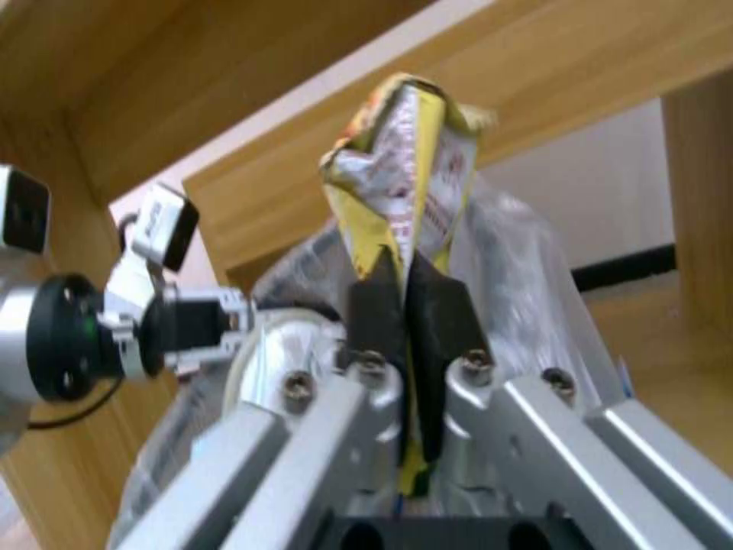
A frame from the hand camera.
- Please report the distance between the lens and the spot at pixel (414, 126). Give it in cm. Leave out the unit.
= 13.7
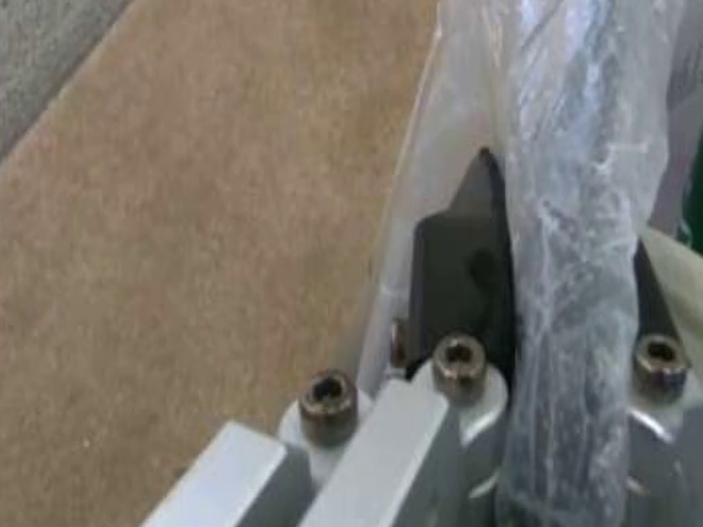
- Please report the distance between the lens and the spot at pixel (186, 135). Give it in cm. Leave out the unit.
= 67.6
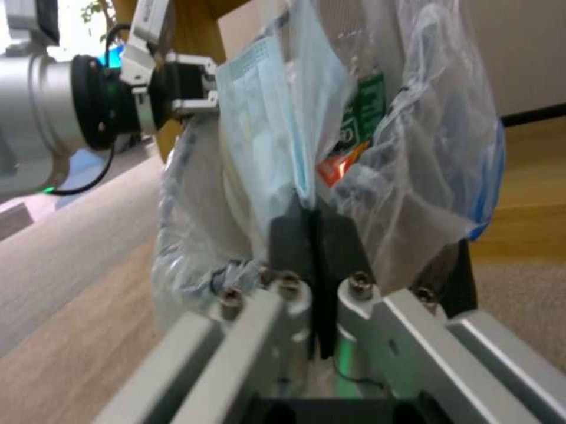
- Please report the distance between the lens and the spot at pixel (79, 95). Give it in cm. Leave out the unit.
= 24.0
